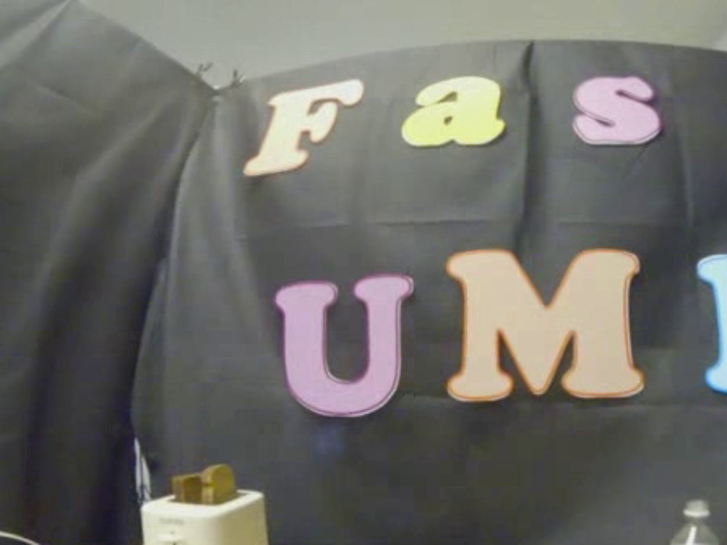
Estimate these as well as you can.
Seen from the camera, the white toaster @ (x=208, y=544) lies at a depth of fifty-eight centimetres.
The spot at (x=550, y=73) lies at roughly one hundred sixteen centimetres from the camera.
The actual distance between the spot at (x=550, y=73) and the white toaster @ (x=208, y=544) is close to one hundred twenty-seven centimetres.
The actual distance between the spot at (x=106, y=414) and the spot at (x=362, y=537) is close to sixty-four centimetres.
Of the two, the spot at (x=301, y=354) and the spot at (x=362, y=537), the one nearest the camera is the spot at (x=362, y=537).
